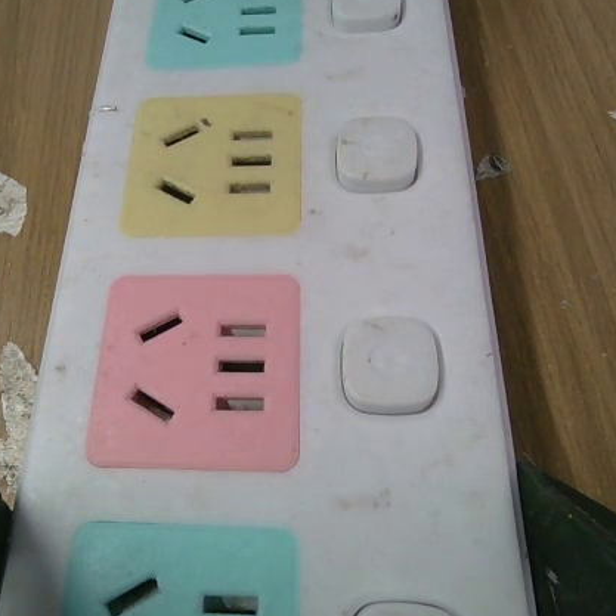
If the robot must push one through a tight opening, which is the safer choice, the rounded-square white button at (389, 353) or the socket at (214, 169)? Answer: the rounded-square white button
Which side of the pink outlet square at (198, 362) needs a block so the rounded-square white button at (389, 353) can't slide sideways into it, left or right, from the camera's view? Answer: right
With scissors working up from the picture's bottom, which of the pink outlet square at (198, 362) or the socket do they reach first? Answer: the pink outlet square
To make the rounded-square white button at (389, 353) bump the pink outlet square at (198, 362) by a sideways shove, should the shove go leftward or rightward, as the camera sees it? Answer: leftward
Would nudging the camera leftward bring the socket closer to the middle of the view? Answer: yes
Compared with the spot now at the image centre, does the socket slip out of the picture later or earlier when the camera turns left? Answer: later
